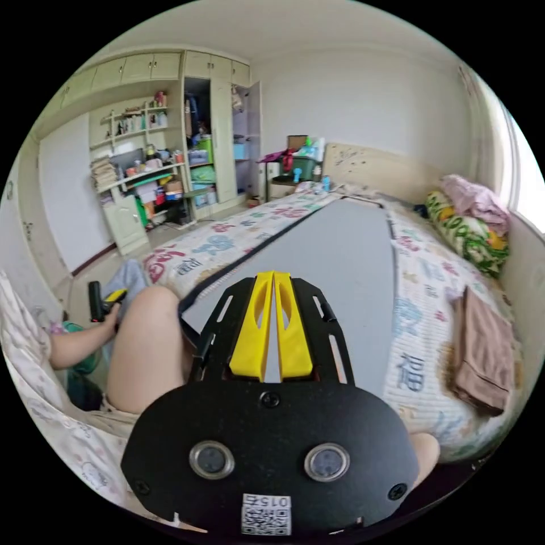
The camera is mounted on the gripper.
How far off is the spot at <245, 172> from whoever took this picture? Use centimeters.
346.1

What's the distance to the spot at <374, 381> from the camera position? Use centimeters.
24.6

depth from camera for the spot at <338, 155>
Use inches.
87.6

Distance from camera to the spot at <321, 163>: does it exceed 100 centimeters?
Yes.

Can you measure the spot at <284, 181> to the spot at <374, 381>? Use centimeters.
292.1

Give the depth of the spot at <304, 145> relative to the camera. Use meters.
2.339

